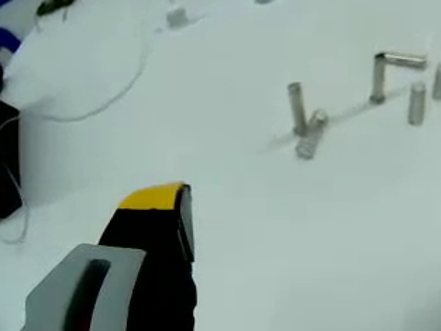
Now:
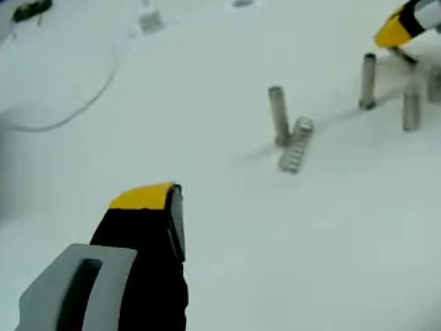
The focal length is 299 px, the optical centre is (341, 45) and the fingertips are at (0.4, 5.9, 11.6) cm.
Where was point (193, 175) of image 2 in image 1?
[213, 164]
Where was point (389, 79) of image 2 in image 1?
[398, 76]
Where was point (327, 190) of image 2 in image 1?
[338, 176]
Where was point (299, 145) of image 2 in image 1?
[314, 135]
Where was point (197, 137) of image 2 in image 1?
[221, 128]
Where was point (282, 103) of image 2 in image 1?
[300, 97]
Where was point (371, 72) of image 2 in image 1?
[381, 70]
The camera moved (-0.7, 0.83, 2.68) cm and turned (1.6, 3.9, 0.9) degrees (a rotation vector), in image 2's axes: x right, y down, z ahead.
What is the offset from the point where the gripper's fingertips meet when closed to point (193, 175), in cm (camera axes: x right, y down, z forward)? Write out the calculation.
Same point in image 1: (213, 164)
Lens distortion: too large to triangulate
Depth ~ 21.1 cm
Right of the camera ~ -12.4 cm
Down from the camera ~ 10.9 cm
Offset = (right, down, depth) - fingertips = (-12.4, 10.9, 21.1) - (0.4, 5.9, 11.6) = (-12.8, 5.0, 9.5) cm
Between the fingers? no
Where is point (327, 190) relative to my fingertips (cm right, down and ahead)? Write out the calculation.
Same point in image 1: (338, 176)
Lens distortion: too large to triangulate
Depth ~ 20.8 cm
Right of the camera ~ -1.1 cm
Down from the camera ~ 11.0 cm
Offset = (right, down, depth) - fingertips = (-1.1, 11.0, 20.8) - (0.4, 5.9, 11.6) = (-1.5, 5.1, 9.2) cm
Between the fingers? no
